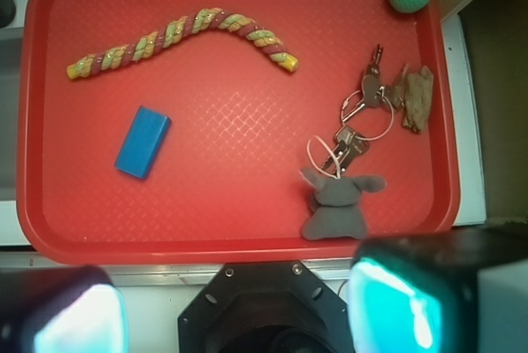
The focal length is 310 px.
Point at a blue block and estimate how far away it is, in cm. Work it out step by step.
Location: (150, 127)
Endpoints: (129, 174), (156, 112)
Apparent span = sqrt((156 - 129)**2 + (174 - 112)**2) = 68 px
Physical span ~ 6.0 cm
Depth = focal length * physical span / apparent span = 310 * 6.0 / 68 = 27.4 cm
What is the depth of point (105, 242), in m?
0.281
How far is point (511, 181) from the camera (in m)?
0.272
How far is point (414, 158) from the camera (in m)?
0.295
